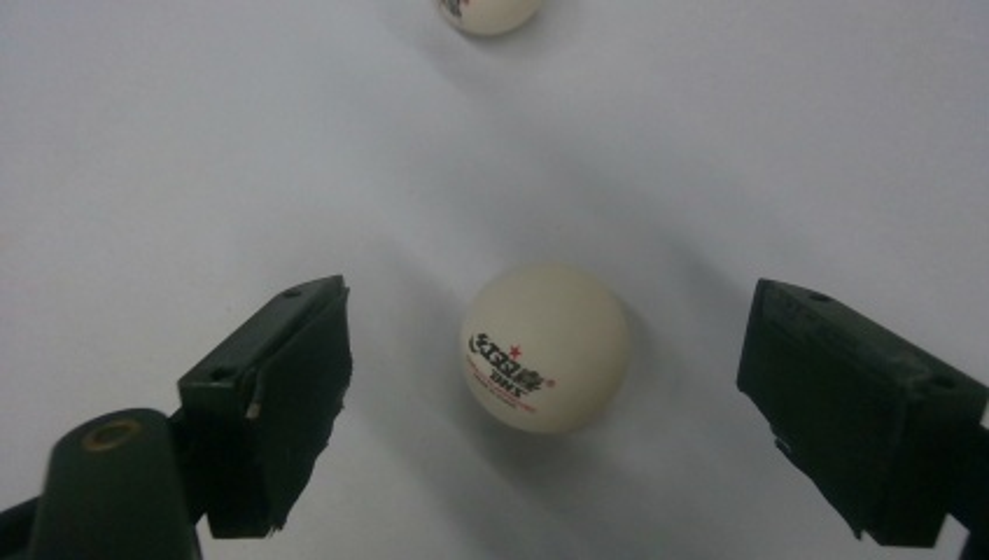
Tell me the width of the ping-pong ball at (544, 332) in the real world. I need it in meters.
0.037 m
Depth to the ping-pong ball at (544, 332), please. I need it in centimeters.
10.6 cm
